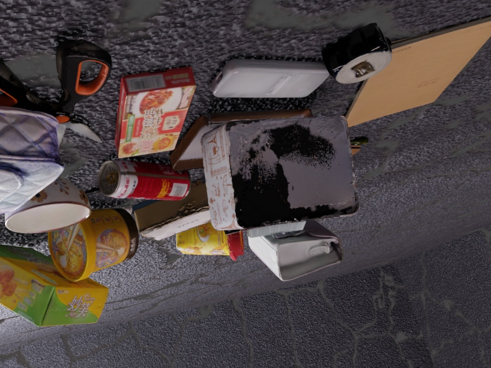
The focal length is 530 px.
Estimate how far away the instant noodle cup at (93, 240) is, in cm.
88.4
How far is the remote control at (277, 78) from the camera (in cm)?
59.4
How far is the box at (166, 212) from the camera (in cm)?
94.1
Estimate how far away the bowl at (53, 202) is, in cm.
71.6
